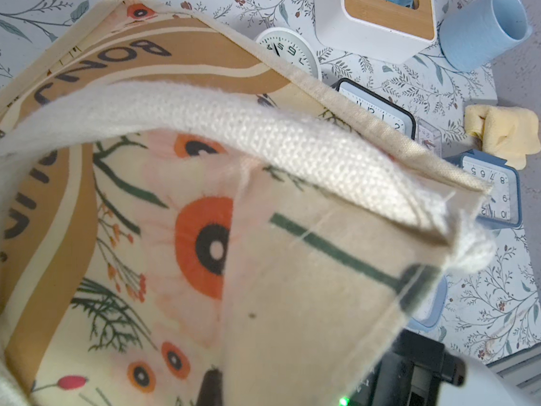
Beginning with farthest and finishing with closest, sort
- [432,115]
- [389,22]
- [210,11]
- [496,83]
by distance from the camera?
[496,83], [432,115], [389,22], [210,11]

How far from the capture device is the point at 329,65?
1.608 ft

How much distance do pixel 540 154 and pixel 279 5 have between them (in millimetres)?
588

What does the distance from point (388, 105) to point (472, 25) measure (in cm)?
23.5

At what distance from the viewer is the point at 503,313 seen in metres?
0.583

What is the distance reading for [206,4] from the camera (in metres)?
0.410

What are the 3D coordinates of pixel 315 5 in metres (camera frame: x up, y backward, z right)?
(0.274, -0.488, 0.063)

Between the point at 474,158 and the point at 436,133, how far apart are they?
0.228 feet

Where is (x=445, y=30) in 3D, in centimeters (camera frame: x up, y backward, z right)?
(28.4, -60.4, 30.1)

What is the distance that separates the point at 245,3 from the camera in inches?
17.22

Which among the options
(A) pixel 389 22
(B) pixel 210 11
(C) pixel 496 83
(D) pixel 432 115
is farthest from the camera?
(C) pixel 496 83

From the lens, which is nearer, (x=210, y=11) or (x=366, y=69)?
(x=210, y=11)

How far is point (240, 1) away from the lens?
435mm

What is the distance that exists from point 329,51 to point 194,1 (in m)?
0.207

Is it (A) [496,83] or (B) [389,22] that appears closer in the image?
(B) [389,22]

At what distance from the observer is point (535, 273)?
69.7 centimetres

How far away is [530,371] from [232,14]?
713 millimetres

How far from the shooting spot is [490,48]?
0.575 metres

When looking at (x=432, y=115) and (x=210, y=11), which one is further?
(x=432, y=115)

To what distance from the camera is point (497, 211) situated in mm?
571

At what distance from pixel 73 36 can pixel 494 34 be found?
617mm

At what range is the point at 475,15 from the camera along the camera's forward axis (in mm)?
574

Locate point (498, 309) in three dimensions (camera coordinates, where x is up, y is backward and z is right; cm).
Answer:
(-16.5, -57.9, 37.1)
